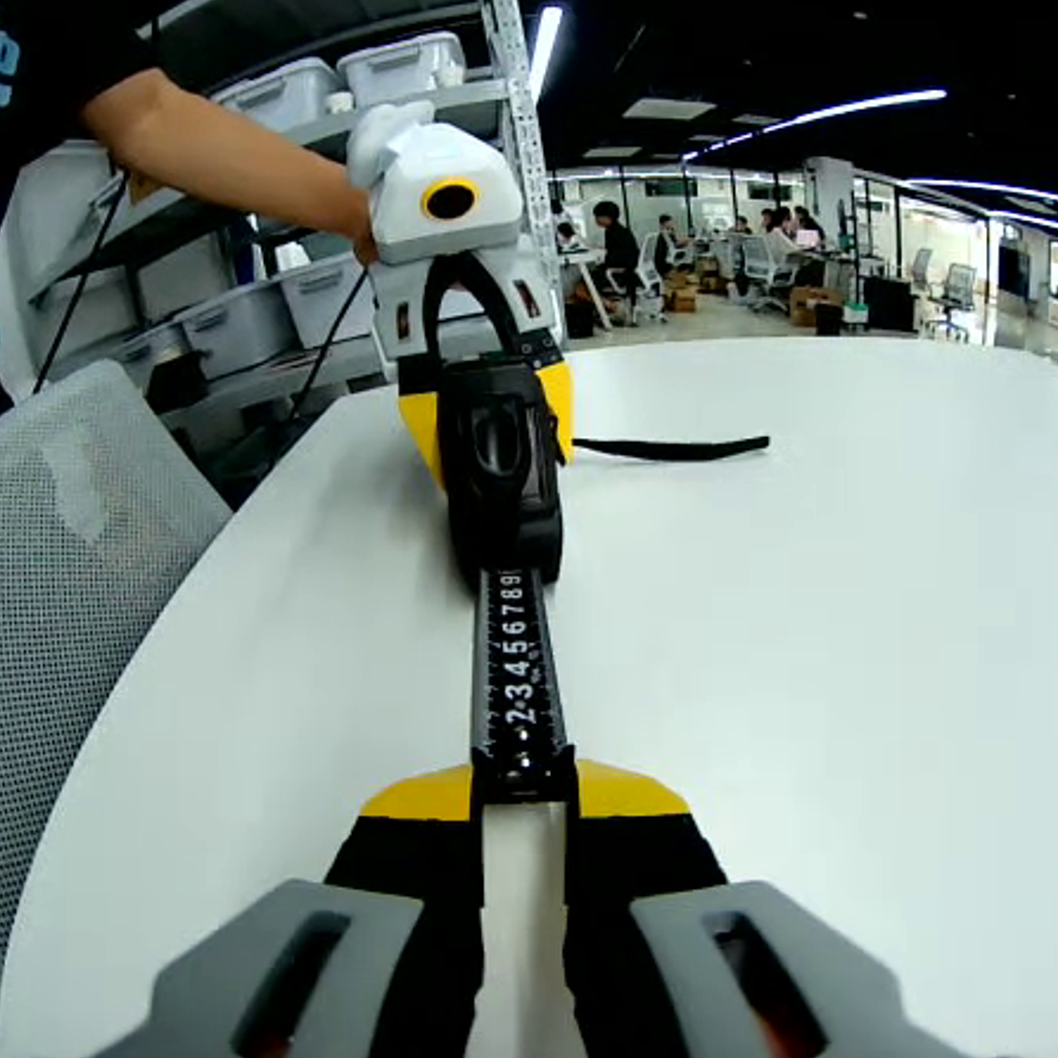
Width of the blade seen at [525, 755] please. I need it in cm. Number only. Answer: 2.4
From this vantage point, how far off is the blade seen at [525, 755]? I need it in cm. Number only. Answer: 11.8
